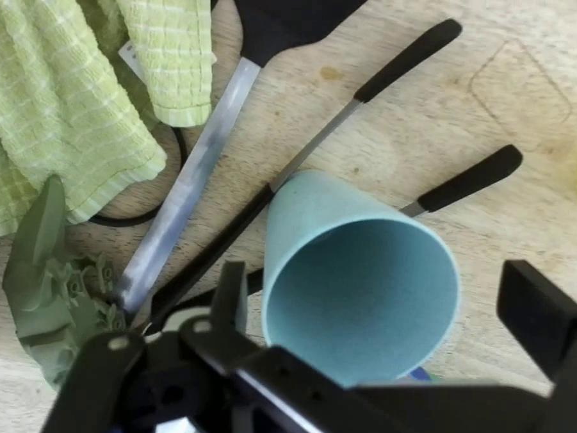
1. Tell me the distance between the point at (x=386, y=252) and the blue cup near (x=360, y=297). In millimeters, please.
29 mm.
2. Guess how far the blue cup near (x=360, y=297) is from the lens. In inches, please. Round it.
10 in.
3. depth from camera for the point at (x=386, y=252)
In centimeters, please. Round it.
26 cm.
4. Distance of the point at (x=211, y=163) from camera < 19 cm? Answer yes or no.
No.
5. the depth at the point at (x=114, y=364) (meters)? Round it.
0.10 m.
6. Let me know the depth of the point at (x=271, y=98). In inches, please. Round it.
11 in.
